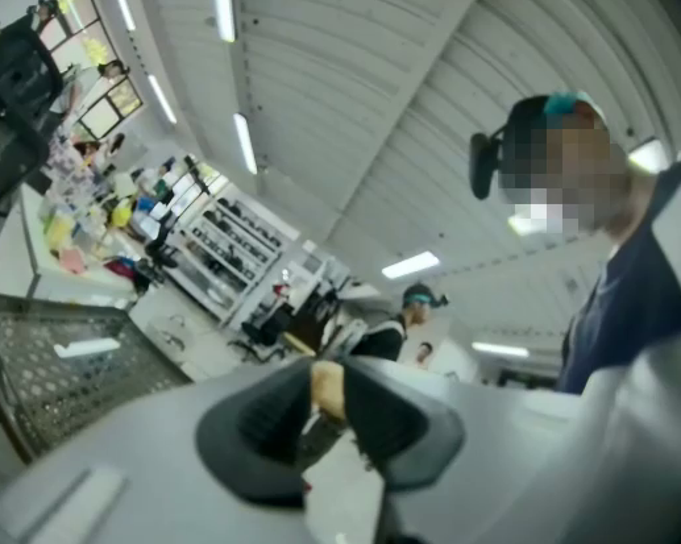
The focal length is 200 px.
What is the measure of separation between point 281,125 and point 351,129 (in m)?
1.10

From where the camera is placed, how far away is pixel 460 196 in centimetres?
181.0

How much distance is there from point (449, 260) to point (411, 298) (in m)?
1.90

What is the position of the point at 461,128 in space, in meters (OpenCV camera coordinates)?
(0.991, -1.128, 1.238)

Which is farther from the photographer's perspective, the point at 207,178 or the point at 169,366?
the point at 207,178

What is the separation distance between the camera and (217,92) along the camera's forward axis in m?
1.95

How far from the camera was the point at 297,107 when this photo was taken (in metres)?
1.83

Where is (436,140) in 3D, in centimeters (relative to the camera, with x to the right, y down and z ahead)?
(86.5, -114.3, 145.6)

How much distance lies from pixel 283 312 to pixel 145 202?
2.90 m

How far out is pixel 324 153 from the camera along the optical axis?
230.9 cm

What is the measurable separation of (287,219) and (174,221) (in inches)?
93.26

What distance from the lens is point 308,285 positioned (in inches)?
183.35

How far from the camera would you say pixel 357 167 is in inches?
88.55

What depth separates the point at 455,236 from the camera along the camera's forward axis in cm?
230.9

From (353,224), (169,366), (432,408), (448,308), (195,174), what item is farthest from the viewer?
(195,174)

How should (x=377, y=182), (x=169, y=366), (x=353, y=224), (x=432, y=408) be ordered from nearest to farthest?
1. (x=432, y=408)
2. (x=169, y=366)
3. (x=377, y=182)
4. (x=353, y=224)

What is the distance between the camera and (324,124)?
1.90 metres

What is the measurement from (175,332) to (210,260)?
273.6 centimetres

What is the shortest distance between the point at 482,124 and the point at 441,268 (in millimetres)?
2242

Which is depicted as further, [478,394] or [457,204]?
[457,204]

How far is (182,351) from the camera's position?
1.09 m

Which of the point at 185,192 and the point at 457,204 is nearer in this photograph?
the point at 457,204

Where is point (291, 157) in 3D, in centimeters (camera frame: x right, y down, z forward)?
(-73.2, -176.8, 270.4)
